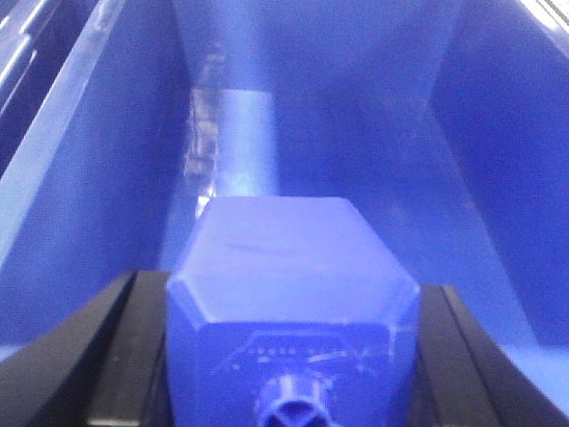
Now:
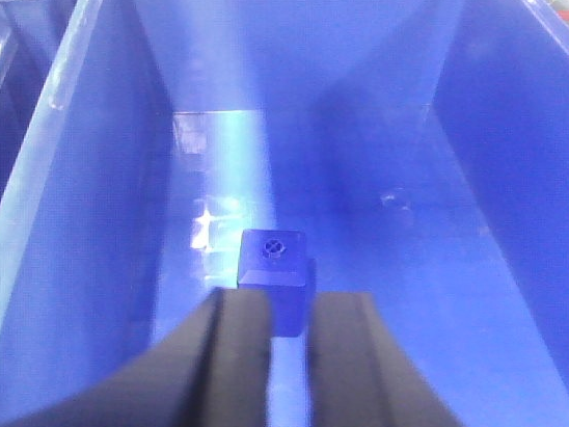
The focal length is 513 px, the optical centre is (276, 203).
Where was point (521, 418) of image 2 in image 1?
hidden
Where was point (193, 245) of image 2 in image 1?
[201, 196]
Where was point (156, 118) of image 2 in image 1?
[174, 91]
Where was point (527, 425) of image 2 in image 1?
hidden
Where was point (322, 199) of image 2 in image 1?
[322, 170]
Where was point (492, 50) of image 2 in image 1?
[486, 43]
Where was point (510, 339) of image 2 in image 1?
[486, 295]
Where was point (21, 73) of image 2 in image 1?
[63, 19]
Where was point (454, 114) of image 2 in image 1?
[449, 106]
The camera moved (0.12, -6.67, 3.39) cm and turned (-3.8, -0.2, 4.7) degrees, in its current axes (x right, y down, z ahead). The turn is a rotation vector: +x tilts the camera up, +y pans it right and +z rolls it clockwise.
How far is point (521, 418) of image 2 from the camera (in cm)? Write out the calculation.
Match in image 1: hidden, so can't triangulate
Depth by eye ≈ 33.6 cm
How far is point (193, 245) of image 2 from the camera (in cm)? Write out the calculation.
Match in image 1: (201, 196)
Lens distortion: small
Without the rotation = (201, 196) rotated by (3.8, 0.2, -4.7) degrees = (201, 168)
Shift in y = 168 - 245 = -77 px
Pixels from centre = 168 - 203 = -35 px
Depth = (focal length × move down - pixels from centre × move ahead) / shift = (513 × (-6.67) - (-35) × 3.39) / (-77) = (-3421.71 - (-118.65)) / (-77) = -3303.06 / (-77) = 42.9 cm
